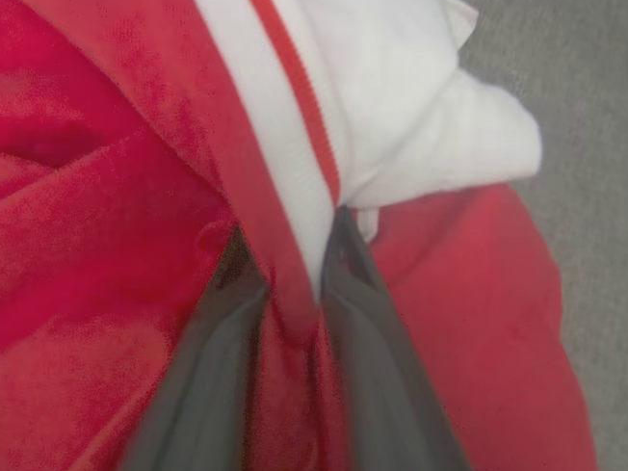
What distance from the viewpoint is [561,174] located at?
164 millimetres

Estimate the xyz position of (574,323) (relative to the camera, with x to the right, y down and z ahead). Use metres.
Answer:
(0.082, 0.028, 0.152)

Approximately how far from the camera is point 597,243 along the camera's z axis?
16.0 centimetres

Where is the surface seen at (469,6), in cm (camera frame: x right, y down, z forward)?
(6.2, -9.1, 17.8)

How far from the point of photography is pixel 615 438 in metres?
0.15

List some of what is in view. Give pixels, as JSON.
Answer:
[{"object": "garment", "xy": [36, 235]}]

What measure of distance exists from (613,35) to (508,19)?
0.05 meters

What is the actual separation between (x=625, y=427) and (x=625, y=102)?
0.384 ft

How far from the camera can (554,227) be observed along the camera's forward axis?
0.16 m

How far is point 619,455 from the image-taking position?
0.15m

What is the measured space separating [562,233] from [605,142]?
0.143 feet

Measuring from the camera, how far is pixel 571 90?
0.17m

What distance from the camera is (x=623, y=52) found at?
18.4 cm

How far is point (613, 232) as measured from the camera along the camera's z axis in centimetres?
16.2
